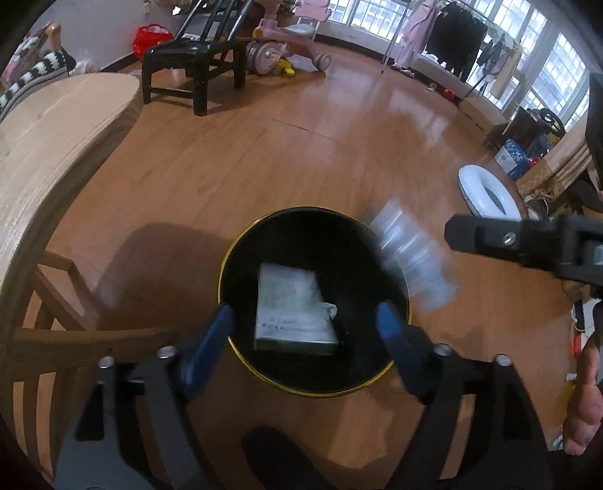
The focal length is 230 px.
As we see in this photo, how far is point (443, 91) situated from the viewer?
6.958ft

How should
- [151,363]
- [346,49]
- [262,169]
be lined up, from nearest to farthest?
[151,363] < [262,169] < [346,49]

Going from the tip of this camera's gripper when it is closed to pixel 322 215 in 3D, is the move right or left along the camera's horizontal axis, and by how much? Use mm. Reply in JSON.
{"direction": "right", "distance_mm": 27}

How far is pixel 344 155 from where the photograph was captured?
32.80 inches

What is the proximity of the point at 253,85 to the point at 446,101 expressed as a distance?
2418 mm

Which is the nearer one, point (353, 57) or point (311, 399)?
point (311, 399)

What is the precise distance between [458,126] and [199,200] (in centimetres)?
218.5

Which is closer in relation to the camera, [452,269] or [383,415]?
[383,415]

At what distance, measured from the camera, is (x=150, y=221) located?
0.527 m

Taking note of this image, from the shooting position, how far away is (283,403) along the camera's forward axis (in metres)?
0.398

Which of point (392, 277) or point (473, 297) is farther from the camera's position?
point (473, 297)

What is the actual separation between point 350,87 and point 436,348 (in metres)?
1.649

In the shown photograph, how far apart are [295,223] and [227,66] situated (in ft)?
3.187

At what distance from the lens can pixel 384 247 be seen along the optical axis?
319mm

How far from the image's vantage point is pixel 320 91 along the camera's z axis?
44.29 inches

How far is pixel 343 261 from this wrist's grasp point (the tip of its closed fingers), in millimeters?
257

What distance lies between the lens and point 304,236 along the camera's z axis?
1.141 ft

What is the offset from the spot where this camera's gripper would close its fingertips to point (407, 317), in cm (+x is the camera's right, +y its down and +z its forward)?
(14.0, 6.3, 14.4)

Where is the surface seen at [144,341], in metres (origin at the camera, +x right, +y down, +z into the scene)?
(-0.268, 0.165, 0.299)

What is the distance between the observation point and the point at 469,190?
879 millimetres

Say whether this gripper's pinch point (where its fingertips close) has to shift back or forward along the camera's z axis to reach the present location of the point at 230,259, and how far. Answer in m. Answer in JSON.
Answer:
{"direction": "forward", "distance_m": 0.130}

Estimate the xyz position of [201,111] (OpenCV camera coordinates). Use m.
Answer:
(-0.420, -0.546, 0.779)

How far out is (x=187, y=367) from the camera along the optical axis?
7.0 centimetres

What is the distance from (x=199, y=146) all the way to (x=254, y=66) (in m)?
0.741

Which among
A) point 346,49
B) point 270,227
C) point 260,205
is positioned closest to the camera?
point 270,227

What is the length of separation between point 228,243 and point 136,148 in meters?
0.564

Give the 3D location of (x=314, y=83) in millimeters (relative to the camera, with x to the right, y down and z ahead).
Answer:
(71, -983, 1176)
